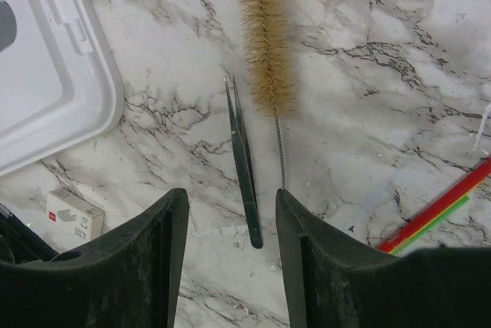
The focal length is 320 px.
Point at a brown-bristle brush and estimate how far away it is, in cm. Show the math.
Position in the image: (277, 76)
Edge pixels: (251, 86), (289, 80)
Size in the image = √((289 - 251)² + (86 - 80)²) = 38 px
Real size ≈ 2.4 cm
Depth = focal length · real size / size in the image = 320 · 2.4 / 38 = 20.2 cm
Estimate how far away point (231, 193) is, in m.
0.23
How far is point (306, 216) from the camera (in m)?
0.11
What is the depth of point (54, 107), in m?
0.25
